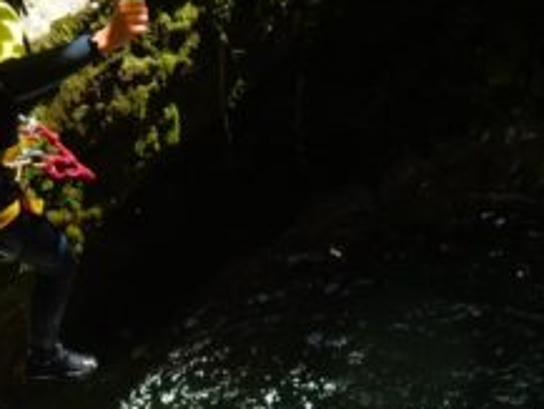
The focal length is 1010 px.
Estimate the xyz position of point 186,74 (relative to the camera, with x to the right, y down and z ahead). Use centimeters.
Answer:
(-60, -91, 719)

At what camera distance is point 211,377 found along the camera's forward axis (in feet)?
24.4

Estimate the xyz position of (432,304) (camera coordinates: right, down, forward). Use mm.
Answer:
(1267, 796, 7973)

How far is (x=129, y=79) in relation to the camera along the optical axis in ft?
22.1

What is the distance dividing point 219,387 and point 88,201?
1.72 meters

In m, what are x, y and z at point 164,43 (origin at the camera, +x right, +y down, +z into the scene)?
(-0.74, -1.09, 6.94)

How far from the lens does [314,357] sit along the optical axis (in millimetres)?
7554

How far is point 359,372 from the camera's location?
7.42 m

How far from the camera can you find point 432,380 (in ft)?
24.0

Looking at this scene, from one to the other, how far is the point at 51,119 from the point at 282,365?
101 inches

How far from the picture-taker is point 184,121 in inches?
290

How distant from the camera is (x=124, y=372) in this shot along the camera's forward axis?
7.57 m

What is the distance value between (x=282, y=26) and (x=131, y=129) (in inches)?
67.4

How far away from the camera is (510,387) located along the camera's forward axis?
7.23 meters

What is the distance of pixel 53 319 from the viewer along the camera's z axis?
17.3 feet

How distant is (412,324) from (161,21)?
2984mm
